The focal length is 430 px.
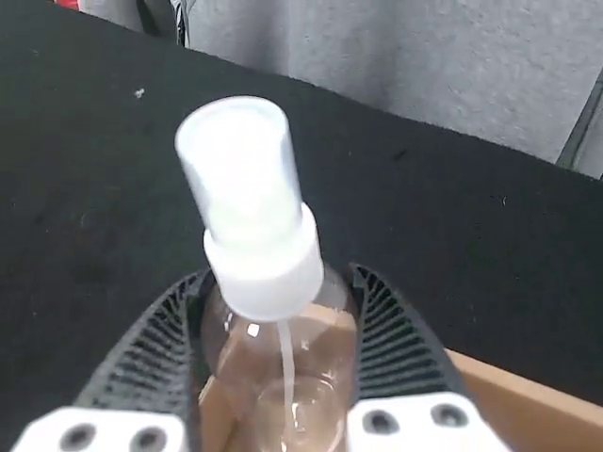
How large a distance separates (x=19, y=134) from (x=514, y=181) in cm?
31.9

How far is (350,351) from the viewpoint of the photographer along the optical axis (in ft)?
0.360

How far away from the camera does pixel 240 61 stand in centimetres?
43.2

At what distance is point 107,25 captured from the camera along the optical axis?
353 millimetres

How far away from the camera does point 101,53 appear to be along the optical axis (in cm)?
33.2

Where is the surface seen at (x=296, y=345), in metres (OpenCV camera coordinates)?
(0.000, 0.030, 0.105)

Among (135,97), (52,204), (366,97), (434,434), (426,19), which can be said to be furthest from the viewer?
(366,97)

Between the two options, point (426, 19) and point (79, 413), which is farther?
point (426, 19)

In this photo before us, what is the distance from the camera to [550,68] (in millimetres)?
352

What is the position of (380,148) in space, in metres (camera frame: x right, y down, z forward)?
(0.054, -0.047, 0.277)

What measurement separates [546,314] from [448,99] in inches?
9.62

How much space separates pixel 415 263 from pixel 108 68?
0.863 ft

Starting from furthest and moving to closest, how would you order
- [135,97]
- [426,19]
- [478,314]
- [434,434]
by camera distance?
[426,19]
[135,97]
[478,314]
[434,434]

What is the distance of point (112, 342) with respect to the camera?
8.01 inches

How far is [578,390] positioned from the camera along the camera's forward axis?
19.0 centimetres

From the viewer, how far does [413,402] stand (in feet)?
0.269

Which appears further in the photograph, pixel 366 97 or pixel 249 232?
pixel 366 97

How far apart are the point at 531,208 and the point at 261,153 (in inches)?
8.83

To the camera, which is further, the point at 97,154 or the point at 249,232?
the point at 97,154

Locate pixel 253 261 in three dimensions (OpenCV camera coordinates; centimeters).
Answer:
(-0.9, 0.8, 8.8)

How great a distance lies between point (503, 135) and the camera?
0.399 meters

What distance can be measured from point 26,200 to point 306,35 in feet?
0.903

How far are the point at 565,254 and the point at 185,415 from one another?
0.227 meters
